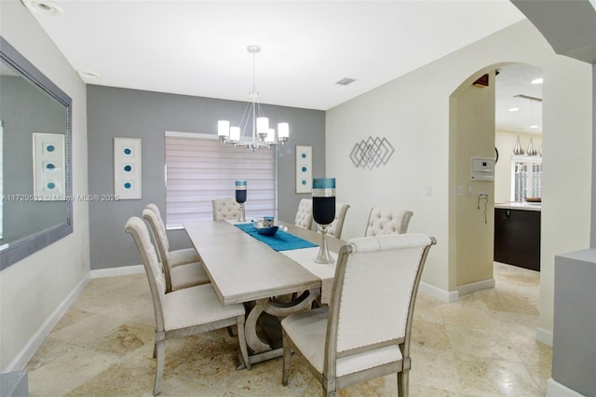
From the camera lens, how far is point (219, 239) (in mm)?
2576

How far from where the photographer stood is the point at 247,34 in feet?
8.41

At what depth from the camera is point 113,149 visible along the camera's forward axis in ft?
12.9

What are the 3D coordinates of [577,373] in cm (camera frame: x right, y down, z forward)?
(150, 94, 158)

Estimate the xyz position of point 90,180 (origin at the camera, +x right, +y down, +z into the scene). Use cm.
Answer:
(-271, -24, 385)

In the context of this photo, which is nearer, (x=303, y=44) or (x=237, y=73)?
(x=303, y=44)

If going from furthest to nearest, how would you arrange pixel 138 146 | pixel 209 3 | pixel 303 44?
pixel 138 146 > pixel 303 44 > pixel 209 3

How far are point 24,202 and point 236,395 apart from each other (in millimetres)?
1941

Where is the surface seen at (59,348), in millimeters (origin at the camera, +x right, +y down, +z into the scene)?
(-1815, 1135, 2236)

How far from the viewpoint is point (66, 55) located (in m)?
2.98

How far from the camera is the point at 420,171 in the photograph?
11.0 ft

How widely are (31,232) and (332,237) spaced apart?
2.35 m

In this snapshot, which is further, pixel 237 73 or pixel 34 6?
pixel 237 73

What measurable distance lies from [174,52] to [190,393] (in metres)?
2.91

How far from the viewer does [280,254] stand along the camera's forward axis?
2074 mm

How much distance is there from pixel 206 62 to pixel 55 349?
2.88 meters

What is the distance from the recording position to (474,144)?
129 inches

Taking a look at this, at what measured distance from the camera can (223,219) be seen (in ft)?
12.9

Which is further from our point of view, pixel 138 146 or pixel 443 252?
pixel 138 146

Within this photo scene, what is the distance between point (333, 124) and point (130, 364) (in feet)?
14.0

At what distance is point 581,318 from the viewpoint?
5.10ft

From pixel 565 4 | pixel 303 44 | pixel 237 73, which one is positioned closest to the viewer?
pixel 565 4

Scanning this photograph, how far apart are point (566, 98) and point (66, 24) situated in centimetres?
392
